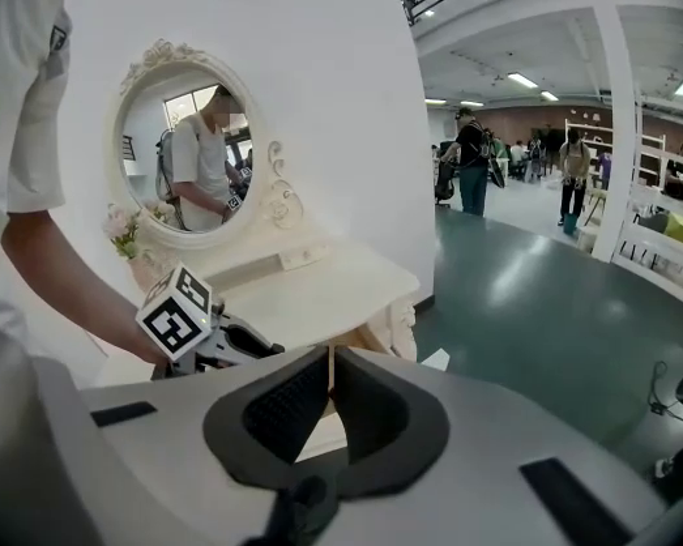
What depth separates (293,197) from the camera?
2.031 feet

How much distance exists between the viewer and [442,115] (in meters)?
3.655

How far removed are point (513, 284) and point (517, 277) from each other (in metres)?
0.114

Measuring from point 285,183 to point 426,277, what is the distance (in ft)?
3.125

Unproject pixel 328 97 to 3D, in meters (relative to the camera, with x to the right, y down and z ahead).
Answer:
(-0.040, -0.588, 0.521)

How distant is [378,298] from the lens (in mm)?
455

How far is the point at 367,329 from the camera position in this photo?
0.468 meters

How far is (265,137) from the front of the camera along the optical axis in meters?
0.496

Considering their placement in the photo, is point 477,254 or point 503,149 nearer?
point 477,254

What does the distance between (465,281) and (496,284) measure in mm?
261

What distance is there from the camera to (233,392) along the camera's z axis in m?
0.058

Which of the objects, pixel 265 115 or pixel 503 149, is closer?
pixel 265 115

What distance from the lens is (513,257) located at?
155.3 cm

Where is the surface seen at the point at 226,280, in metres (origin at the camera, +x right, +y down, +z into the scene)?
(-0.364, 0.027, 0.577)

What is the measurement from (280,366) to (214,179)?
680 millimetres

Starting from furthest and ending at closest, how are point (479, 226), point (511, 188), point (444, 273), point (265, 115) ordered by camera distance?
point (511, 188)
point (479, 226)
point (444, 273)
point (265, 115)

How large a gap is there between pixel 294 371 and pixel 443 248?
2.109 m

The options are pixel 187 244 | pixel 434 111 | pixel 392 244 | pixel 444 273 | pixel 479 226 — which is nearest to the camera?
pixel 187 244

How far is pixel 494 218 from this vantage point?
2291mm

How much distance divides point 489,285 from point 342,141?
1506mm

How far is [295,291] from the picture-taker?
1.733 ft

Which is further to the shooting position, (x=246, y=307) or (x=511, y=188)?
(x=511, y=188)

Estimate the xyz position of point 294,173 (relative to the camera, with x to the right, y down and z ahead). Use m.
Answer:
(-0.153, -0.325, 0.588)
